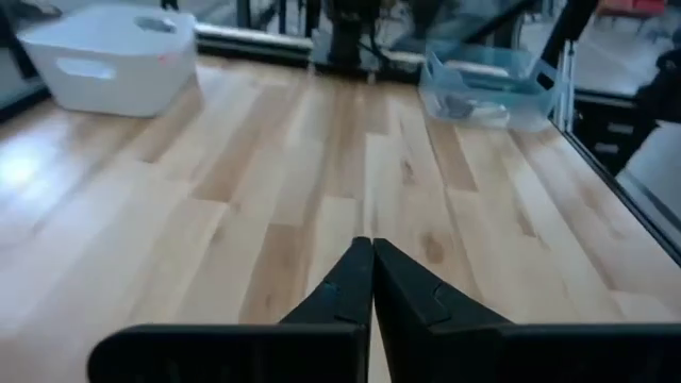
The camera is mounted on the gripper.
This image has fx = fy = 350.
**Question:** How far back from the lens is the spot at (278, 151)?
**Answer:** 40.6 centimetres.

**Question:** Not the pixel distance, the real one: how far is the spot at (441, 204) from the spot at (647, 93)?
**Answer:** 57.7 centimetres.

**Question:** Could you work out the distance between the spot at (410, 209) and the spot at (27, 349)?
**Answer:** 30.8 centimetres.

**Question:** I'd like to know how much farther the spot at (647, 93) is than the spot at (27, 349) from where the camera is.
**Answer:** 43.3 centimetres.

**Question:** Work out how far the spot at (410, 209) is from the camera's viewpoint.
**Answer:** 35.4 centimetres.

